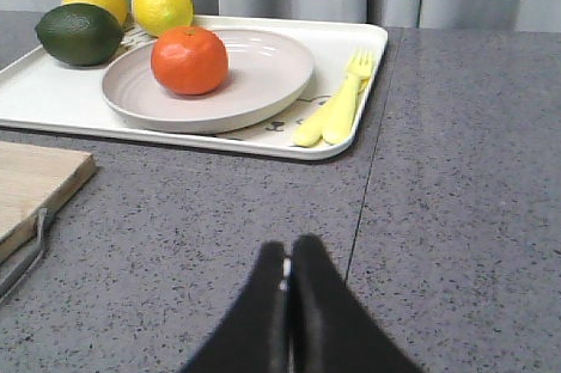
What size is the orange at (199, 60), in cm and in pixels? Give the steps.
Physical size: about 6.9 cm
Edges: (151, 60), (227, 60)
Size in pixels = 227 - 151 = 76 px
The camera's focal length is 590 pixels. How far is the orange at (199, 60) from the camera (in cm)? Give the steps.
Distance from the camera = focal length * physical size / size in pixels = 590 * 6.9 / 76 = 53.6 cm
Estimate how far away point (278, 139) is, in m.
0.485
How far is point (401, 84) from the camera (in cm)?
56.4
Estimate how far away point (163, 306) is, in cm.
33.9
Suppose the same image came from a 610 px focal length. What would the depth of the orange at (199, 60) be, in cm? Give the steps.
Distance from the camera = focal length * physical size / size in pixels = 610 * 6.9 / 76 = 55.4 cm
